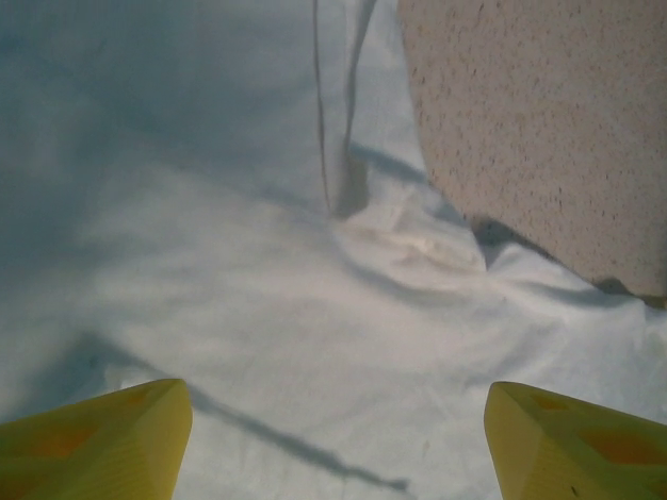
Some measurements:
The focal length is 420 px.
> Kindly provide the distance between point (529, 167) and point (273, 342). Use mm.
About 209 mm.
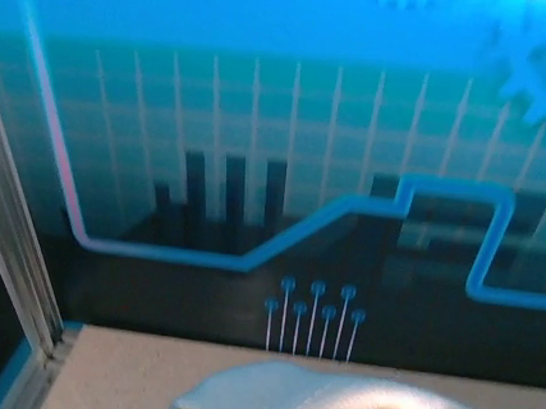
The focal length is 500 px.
> Kindly provide the distance between point (244, 79) and point (480, 200). Use mm.
About 262 mm.
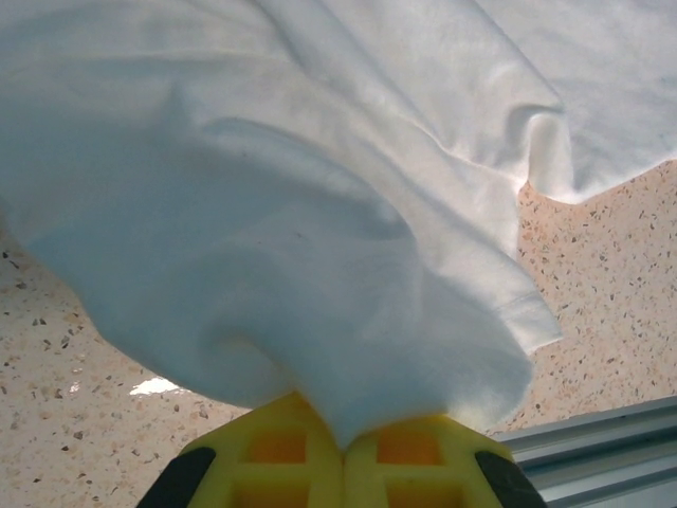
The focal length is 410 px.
> Kindly provide the distance between point (237, 205) and point (353, 425). Use mm.
About 86 mm.
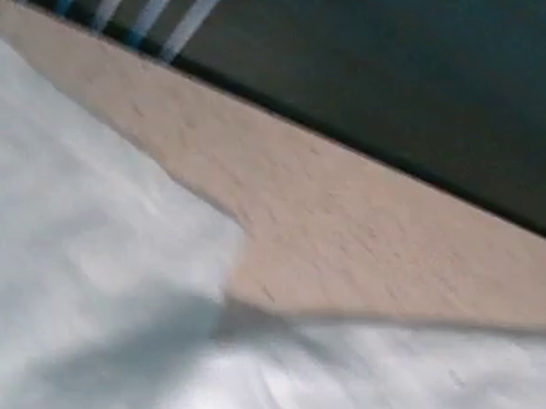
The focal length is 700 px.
> Kindly provide the distance between point (160, 219) and point (318, 207). Use mm.
About 96 mm.
